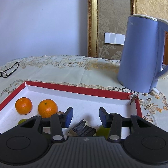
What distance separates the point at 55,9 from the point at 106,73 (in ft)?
2.475

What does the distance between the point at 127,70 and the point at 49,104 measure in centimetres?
23.3

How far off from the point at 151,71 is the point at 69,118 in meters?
0.250

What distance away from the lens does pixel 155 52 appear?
0.196 meters

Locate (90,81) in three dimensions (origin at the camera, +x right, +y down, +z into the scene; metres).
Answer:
(0.021, -0.008, 0.319)

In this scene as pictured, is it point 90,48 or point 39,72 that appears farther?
point 90,48

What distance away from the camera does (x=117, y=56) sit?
774 millimetres

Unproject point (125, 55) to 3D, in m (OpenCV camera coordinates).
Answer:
(0.126, -0.087, 0.267)

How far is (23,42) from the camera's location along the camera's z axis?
2.565 feet

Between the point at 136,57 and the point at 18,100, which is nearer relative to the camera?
the point at 18,100

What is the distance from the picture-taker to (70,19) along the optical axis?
69.6 cm

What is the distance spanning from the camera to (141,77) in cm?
24.1

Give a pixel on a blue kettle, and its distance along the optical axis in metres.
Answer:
(143, 58), 0.218 metres

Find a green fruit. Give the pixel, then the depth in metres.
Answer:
(102, 130), 0.137 metres

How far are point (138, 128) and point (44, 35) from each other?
0.949 m

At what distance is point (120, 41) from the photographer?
69.9cm

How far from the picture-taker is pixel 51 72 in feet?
1.251

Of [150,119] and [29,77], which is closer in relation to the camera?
[150,119]

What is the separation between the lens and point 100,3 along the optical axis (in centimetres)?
54.8
